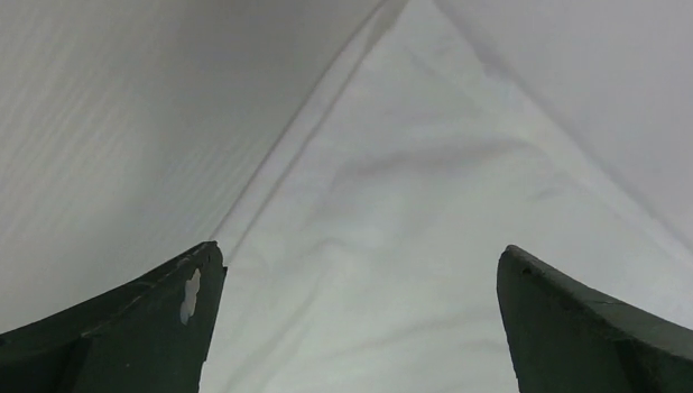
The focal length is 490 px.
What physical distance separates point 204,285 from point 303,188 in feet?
0.375

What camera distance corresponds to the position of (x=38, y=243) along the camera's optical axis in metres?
0.224

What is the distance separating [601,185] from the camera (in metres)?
0.281

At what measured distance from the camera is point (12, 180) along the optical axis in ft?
0.705

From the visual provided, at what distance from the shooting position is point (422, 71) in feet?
0.789

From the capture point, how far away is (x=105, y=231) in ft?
0.752

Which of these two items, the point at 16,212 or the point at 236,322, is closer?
the point at 16,212

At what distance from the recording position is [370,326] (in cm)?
27.3

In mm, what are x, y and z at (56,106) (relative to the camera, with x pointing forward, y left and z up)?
(210, 125, 39)

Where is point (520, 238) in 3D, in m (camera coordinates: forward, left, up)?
(0.278, -0.101, -0.024)

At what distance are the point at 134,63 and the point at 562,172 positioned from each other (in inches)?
9.00

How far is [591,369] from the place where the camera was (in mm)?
86

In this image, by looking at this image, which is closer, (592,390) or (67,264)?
(592,390)

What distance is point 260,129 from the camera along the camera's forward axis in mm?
232

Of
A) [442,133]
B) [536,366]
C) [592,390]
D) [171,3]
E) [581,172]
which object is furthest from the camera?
[581,172]

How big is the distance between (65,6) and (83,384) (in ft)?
0.595

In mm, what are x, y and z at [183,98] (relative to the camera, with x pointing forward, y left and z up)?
(221, 74, 44)

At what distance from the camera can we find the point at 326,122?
23.7 cm

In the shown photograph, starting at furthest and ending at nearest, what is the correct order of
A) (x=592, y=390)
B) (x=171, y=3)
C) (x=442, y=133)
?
(x=442, y=133)
(x=171, y=3)
(x=592, y=390)

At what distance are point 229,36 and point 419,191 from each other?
0.121 meters

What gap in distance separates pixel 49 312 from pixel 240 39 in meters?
0.159

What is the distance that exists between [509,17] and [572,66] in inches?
1.83

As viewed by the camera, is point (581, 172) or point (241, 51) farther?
point (581, 172)
